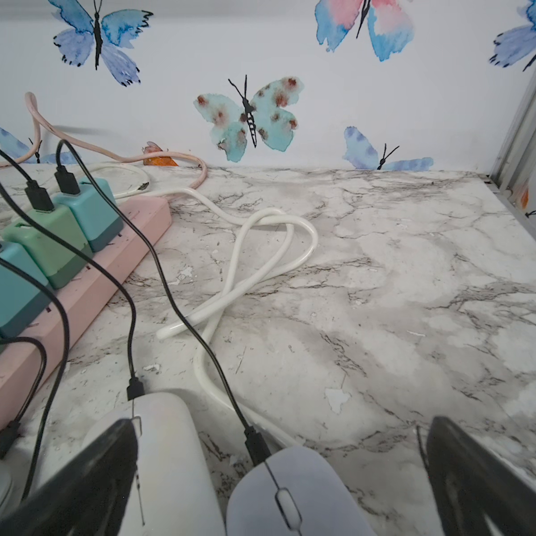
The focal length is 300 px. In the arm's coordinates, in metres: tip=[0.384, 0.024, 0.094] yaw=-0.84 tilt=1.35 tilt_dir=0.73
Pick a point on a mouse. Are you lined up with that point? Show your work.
Mouse: at (299, 498)
Where the gripper would land if lowered straight down: (275, 496)
Offset right in the image ≈ 0.011 m
Offset up in the image ≈ 0.000 m
Image right, in the arm's axes = (cos(yaw), sin(yaw)) = (cos(-0.84), sin(-0.84)) = (0.667, -0.745)
Image up, in the arm's axes = (-sin(yaw), cos(yaw)) = (0.745, 0.667)
Move = offset right × image right + offset up × image up = 0.011 × (0.667, -0.745) + 0.000 × (0.745, 0.667) = (0.007, -0.008) m
New position = tip + move = (0.384, 0.024) + (0.007, -0.008) = (0.391, 0.016) m
Distance to move = √(0.007² + (-0.008)²) = 0.011 m
Lined up (within 0.02 m)? 0.011 < 0.02, so yes
